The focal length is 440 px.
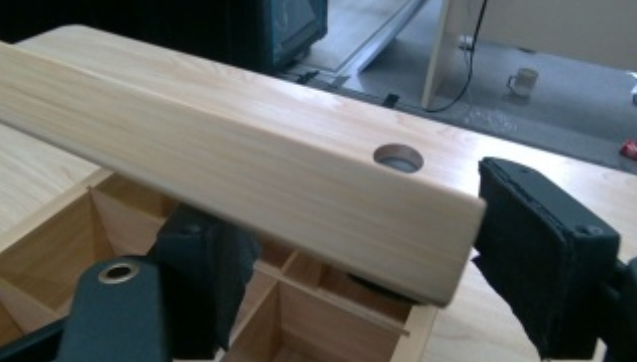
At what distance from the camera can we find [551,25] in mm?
1406

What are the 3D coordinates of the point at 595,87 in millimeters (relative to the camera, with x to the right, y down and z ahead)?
(1290, -435, 1966)

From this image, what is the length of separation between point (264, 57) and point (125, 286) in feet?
5.523

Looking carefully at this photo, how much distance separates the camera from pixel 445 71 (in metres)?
1.846

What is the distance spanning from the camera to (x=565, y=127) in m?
1.704

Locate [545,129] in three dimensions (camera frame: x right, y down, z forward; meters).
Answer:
(0.901, -0.204, 1.694)

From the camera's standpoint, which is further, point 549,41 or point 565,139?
point 565,139

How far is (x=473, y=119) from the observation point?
174.7cm

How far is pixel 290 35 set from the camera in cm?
203.6

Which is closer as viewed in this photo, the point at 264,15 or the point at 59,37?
the point at 59,37

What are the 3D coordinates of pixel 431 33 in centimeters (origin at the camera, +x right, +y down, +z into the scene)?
(62.2, -81.7, 236.0)

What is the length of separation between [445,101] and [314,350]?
172.4 cm

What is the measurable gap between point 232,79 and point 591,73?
2.143 meters

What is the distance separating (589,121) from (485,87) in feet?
1.470

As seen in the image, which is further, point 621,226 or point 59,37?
point 59,37

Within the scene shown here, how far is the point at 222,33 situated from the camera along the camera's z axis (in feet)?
5.040

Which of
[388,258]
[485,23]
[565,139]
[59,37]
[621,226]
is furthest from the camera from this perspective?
[565,139]

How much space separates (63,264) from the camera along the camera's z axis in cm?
27.7

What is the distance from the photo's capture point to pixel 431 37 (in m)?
2.313

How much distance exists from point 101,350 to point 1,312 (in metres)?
0.253

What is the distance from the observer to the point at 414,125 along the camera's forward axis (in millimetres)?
474

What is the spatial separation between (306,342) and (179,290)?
19.8 cm

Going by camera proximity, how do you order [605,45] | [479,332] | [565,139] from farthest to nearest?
1. [565,139]
2. [605,45]
3. [479,332]
